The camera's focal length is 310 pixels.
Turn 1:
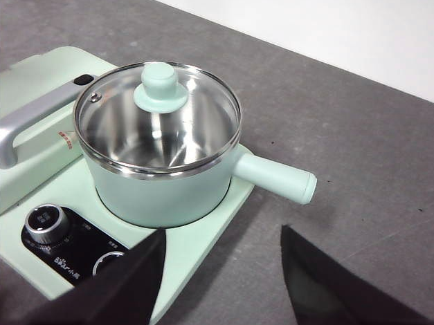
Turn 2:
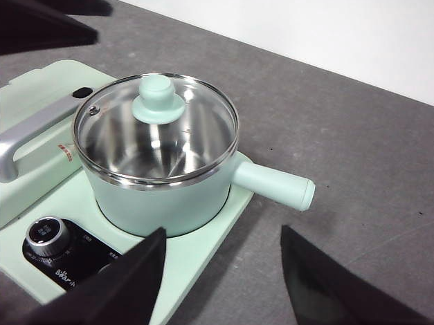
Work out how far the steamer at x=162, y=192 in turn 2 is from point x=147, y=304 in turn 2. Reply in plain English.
About 16.4 centimetres, straight-line.
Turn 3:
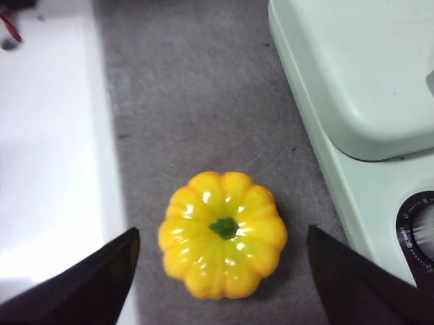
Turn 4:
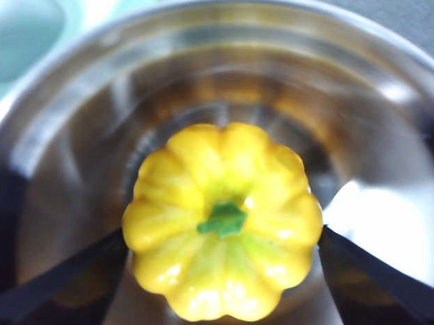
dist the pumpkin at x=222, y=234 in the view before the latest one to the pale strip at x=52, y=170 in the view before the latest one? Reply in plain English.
Roughly 15.8 centimetres in a straight line.
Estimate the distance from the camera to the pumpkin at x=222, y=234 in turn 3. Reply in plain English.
I'd estimate 18.2 centimetres.
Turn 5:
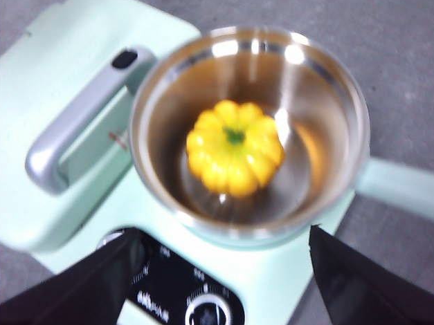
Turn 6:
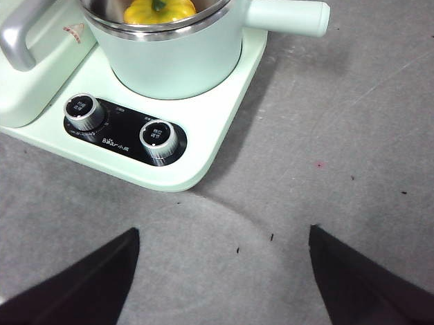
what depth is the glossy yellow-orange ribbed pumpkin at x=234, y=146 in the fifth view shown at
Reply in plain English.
That's 23.4 centimetres.
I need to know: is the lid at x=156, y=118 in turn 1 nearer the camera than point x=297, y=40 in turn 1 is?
yes
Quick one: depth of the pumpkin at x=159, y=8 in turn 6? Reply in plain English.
That's 31.9 centimetres.
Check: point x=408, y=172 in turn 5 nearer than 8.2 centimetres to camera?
no
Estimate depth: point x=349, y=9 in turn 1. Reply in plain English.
Approximately 59.0 centimetres.
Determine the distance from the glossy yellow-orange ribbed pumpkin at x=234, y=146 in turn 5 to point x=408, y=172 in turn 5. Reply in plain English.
11.8 centimetres or so.
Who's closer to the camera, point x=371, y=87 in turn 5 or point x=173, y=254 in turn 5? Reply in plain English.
It's point x=173, y=254 in turn 5.
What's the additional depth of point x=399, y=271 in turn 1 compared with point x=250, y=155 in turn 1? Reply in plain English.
My estimate is 5.9 centimetres.
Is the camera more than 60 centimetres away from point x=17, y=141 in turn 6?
no
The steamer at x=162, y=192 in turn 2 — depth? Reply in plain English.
It's 26.2 centimetres away.
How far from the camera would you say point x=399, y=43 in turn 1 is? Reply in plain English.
The depth is 57.8 centimetres.
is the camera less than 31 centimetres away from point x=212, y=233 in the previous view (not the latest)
yes
